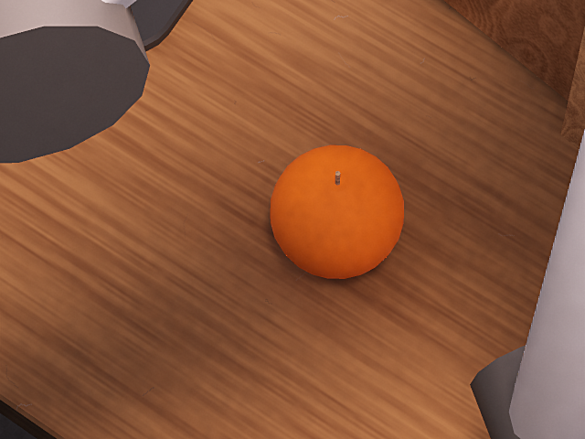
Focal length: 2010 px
The z-distance from the camera to pixel 45,151 is 0.46m.
Between pixel 433,239 and pixel 104,190, the distance is 0.18m.
The z-distance from the camera to pixel 104,190 is 1.07m.
In the real scene, pixel 377,159 and pixel 111,270 are separated by 0.15m, point to point.
Pixel 433,239 sits 1.05m from the camera.
The segment joining pixel 45,151 and pixel 395,188 has a length of 0.57m.
